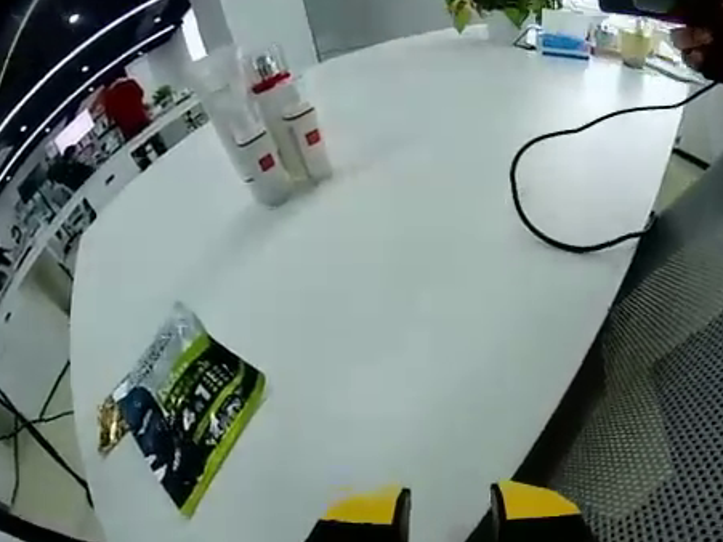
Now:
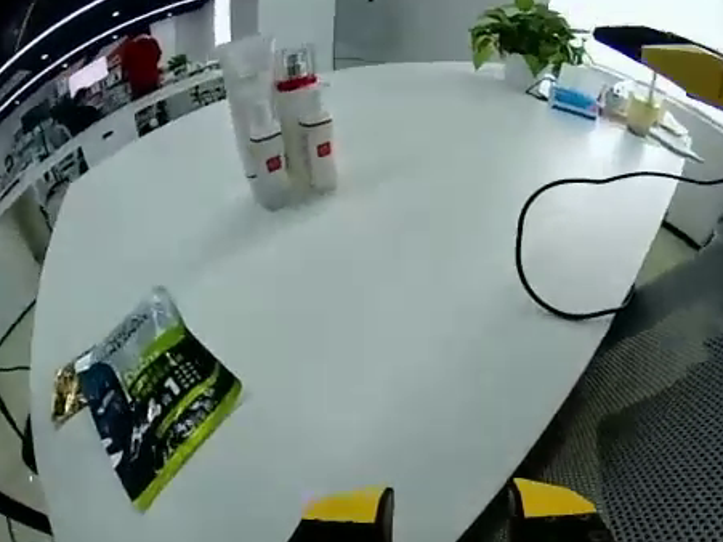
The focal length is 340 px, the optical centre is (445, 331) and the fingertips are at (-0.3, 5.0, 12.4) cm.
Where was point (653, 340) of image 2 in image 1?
[678, 264]
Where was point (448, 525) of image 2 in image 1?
[478, 499]
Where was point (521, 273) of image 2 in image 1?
[526, 220]
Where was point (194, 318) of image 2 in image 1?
[214, 326]
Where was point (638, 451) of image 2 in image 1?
[688, 386]
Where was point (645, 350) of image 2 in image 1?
[671, 276]
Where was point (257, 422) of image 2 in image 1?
[284, 413]
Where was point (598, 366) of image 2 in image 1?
[625, 301]
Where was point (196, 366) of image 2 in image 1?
[222, 369]
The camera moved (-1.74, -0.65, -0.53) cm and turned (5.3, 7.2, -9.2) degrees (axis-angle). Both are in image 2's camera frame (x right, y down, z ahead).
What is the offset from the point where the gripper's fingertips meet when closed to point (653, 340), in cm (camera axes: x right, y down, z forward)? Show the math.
Match in image 1: (678, 264)
Lens distortion: too large to triangulate
Estimated depth ~ 22.7 cm
Right of the camera ~ 16.0 cm
Down from the camera ~ 0.7 cm
From the fingertips = (right, down, depth) - fingertips = (16.0, 0.7, 22.7) - (-0.3, 5.0, 12.4) = (16.3, -4.3, 10.3) cm
Is that point where the fingertips would close? no
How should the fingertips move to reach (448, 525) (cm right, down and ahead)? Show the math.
Match in image 1: (478, 499)
Lens distortion: noticeable, but triangulation still works here
With the camera's turn undone = (478, 499) rotated by (-5.3, -7.2, 9.2) degrees = (405, 540)
Parallax in x = 405 - 448 = -43 px
Pixels from centre = 405 - 445 = -40 px
Depth = (focal length * move right - pixels from centre * move ahead) / parallax = (340 * (-1.74) - (-40) * (-0.53)) / (-43) = (-591.6 - 21.2) / (-43) = -612.8 / (-43) = 14.3 cm
Right of the camera ~ 0.1 cm
Down from the camera ~ 9.2 cm
From the fingertips = (right, down, depth) - fingertips = (0.1, 9.2, 14.3) - (-0.3, 5.0, 12.4) = (0.4, 4.2, 1.9) cm
Is that point where the fingertips would close? no
